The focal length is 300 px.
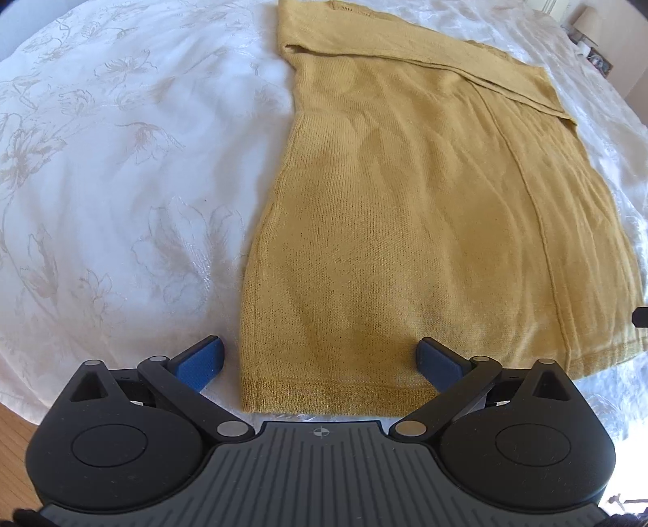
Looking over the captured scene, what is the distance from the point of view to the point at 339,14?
0.260 metres

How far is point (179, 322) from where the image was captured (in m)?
0.120

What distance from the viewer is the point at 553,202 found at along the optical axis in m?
0.182

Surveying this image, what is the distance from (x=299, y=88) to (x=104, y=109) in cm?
15.0

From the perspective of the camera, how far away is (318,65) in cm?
20.2

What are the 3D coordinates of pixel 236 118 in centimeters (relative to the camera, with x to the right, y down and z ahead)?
(-5.1, -9.2, 16.1)

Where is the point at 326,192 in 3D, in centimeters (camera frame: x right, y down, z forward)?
(0.3, -3.8, 14.7)

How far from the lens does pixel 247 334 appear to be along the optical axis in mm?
123

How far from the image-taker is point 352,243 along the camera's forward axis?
13.9cm

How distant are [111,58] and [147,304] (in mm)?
248

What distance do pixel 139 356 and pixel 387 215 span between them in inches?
5.44

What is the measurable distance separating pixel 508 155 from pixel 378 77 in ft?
0.414

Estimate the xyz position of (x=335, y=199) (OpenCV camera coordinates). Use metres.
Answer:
(0.007, -0.035, 0.146)

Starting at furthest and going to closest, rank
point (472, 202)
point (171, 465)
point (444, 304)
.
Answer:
point (472, 202) > point (444, 304) > point (171, 465)

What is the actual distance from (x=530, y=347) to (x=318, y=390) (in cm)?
12.3

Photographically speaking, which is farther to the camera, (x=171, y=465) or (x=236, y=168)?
(x=236, y=168)

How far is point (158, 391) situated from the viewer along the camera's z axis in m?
0.070

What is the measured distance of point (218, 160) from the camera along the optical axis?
14.9 centimetres

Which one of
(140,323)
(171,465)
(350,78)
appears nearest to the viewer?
(171,465)

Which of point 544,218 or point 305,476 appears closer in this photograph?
point 305,476

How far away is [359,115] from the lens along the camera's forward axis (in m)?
0.182

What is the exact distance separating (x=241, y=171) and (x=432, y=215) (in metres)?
0.106

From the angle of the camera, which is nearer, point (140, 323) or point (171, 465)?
point (171, 465)
